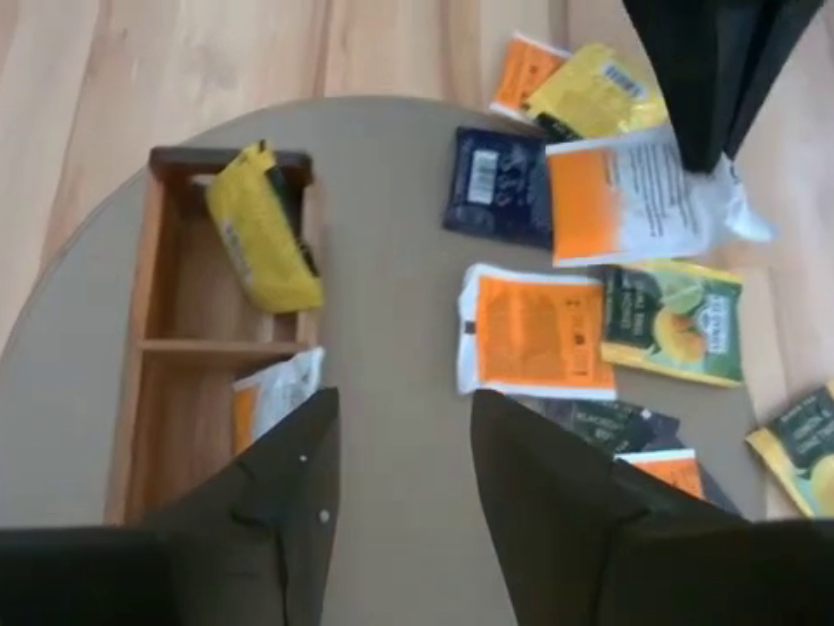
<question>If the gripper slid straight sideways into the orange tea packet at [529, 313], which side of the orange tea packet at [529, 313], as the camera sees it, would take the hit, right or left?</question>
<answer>left</answer>
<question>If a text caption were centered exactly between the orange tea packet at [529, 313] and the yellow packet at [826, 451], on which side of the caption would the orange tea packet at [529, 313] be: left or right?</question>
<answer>left</answer>
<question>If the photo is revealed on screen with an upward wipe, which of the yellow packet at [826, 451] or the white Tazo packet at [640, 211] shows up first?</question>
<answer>the yellow packet</answer>
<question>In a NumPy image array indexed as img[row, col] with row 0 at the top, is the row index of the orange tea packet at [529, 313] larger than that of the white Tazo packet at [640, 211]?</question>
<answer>yes</answer>
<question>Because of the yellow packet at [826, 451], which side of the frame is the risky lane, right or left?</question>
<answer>right</answer>
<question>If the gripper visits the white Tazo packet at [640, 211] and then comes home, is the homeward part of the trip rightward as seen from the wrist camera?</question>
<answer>no</answer>
